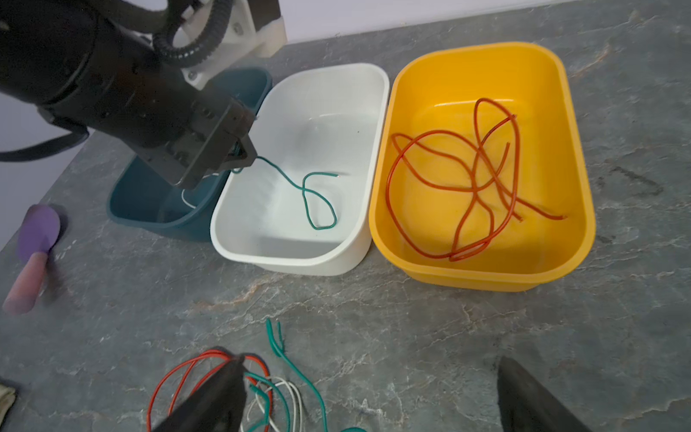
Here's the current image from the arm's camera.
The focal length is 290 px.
In camera coordinates, pixel column 469, row 163 has a depth of 30.7 cm.
Straight-line distance, pixel column 187, row 149 to pixel column 269, row 319: 18.0 cm.
The distance from pixel column 469, row 163 to pixel column 212, row 310 is 32.2 cm.
The camera is separated from pixel column 187, row 149 by 19.5 cm.
The depth of pixel column 555, row 350 is 21.2 cm.
The camera depth at pixel column 264, row 192 is 36.4 cm.
The distance between the camera and pixel column 212, row 310 comes out to 33.4 cm.
